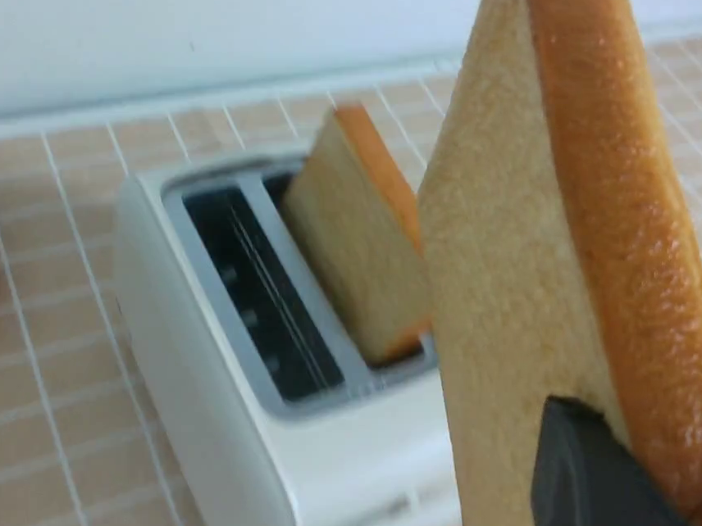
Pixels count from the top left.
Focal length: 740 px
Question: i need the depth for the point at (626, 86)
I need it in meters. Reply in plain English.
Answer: About 0.110 m.

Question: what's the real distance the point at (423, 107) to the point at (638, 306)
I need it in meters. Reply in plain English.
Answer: It's about 0.584 m.

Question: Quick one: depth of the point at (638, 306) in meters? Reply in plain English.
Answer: Somewhere near 0.099 m.

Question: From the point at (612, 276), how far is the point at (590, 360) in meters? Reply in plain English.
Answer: 0.012 m or so.

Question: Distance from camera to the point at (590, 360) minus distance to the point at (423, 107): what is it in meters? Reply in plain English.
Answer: That's about -0.560 m.

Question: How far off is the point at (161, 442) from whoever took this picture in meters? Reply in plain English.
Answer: About 0.432 m.

